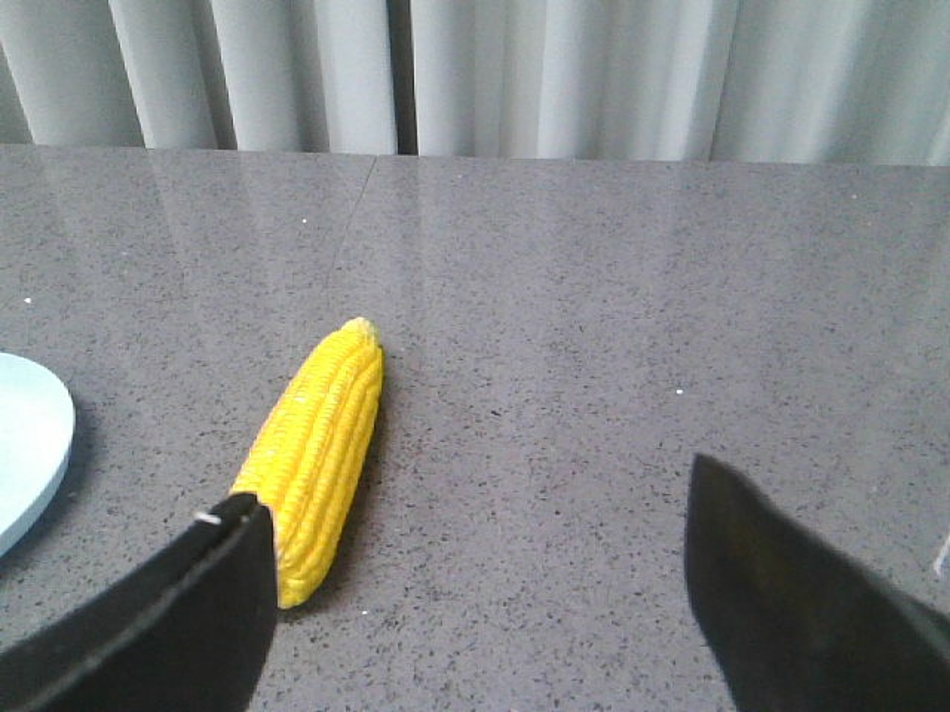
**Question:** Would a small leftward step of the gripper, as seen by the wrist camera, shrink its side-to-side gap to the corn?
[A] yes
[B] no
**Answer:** [A]

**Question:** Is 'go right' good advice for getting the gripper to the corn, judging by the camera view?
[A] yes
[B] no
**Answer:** [B]

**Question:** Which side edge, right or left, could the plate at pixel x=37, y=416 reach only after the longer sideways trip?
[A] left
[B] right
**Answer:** [B]

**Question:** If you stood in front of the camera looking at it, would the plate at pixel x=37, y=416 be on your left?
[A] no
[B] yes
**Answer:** [A]

